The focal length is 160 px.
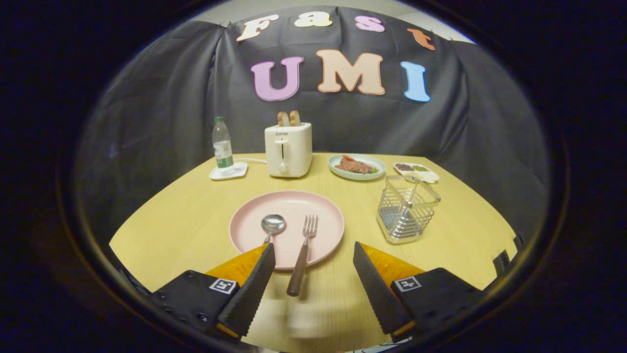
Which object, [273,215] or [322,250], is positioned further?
[273,215]

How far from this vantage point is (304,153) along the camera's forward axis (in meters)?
0.480

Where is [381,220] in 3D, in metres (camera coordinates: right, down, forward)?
(0.123, 0.082, 0.279)

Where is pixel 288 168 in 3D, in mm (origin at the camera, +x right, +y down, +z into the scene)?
(-87, -48, 477)

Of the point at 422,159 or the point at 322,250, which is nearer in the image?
the point at 322,250

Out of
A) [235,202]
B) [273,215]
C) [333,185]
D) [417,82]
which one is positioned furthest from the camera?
[417,82]

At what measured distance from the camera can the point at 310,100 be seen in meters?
0.749

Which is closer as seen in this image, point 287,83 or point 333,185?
point 333,185

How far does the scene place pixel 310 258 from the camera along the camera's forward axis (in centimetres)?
21.9

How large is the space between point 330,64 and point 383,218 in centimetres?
87.5

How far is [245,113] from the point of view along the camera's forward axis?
30.89 inches

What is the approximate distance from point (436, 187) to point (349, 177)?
31.2 cm

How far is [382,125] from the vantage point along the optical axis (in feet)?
2.527

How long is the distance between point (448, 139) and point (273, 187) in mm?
994

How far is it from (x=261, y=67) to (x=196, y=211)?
35.29 inches

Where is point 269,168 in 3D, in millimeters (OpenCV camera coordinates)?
(-151, -52, 490)

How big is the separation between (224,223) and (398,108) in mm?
952

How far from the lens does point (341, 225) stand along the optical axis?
263mm

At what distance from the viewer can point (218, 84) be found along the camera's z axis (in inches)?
25.81

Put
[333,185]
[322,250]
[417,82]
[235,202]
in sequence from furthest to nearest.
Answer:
[417,82] → [333,185] → [235,202] → [322,250]

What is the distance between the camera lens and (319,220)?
1.006 feet

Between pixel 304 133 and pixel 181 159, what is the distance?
0.771m

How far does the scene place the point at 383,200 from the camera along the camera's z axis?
0.928 feet
